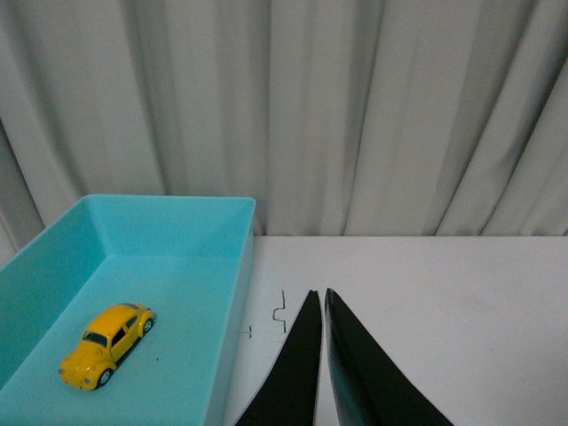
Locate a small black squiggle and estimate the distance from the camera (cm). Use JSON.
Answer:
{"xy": [283, 298], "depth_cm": 46.1}

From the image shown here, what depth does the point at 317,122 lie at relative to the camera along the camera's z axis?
0.465 meters

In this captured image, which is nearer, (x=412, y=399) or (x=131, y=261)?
(x=412, y=399)

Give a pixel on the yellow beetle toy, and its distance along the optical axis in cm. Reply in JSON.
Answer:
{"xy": [107, 344], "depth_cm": 34.3}

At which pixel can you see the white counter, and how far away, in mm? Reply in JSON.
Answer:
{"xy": [444, 303], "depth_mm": 458}

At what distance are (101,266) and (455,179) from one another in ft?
1.754

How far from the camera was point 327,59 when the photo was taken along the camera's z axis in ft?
1.375

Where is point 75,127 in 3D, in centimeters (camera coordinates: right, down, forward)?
(-27.8, -12.2, 47.1)

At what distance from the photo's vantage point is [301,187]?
525mm

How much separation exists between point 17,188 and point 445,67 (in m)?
0.605

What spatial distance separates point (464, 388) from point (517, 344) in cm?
10.0

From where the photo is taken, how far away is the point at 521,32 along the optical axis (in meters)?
0.421

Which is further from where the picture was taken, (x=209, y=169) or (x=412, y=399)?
(x=209, y=169)

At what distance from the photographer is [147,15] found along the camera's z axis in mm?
404

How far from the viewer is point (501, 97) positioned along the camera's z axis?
0.440 meters

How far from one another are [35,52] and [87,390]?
389mm

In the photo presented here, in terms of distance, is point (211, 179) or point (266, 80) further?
point (211, 179)

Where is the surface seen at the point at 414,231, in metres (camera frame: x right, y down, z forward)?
(0.213, 0.021, 0.579)

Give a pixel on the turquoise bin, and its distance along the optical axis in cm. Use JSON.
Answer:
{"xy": [232, 294], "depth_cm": 31.9}

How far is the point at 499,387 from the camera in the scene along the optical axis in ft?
1.164

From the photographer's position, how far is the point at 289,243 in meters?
0.572
